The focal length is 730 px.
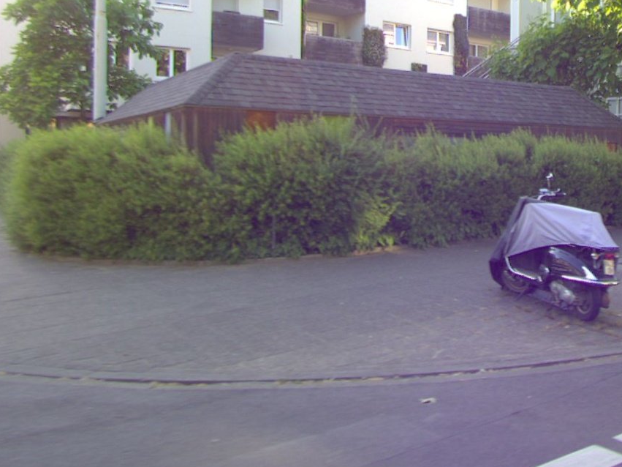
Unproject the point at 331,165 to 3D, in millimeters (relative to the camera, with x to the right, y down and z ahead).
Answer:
(280, -867, 9817)

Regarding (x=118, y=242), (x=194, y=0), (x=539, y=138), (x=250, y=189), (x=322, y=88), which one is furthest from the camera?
(x=194, y=0)

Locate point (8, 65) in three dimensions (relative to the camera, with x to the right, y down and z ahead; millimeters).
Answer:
(-9024, -4976, 23933)

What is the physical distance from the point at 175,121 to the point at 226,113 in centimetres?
77

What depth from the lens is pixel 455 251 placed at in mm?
10239

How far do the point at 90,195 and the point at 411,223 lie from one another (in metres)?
4.33

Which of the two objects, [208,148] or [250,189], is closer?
[250,189]

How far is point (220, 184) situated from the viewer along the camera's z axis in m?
9.89

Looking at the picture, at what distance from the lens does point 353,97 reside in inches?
475

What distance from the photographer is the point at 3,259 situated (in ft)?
37.3

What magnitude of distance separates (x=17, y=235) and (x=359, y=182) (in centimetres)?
543

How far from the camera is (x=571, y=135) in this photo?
1387cm

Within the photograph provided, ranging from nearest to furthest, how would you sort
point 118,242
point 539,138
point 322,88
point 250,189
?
point 250,189
point 118,242
point 322,88
point 539,138

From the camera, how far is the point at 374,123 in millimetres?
12096

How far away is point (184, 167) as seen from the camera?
32.7ft

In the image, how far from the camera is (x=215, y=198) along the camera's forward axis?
985cm

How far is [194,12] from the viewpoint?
99.5 ft

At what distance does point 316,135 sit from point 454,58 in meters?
31.6

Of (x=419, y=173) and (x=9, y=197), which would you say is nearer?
(x=419, y=173)

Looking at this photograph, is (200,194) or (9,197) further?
(9,197)

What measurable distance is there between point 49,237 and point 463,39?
32.6m

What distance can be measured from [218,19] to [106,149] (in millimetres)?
21647

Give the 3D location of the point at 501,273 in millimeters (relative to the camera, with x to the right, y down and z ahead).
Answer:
(2130, 443, 8002)
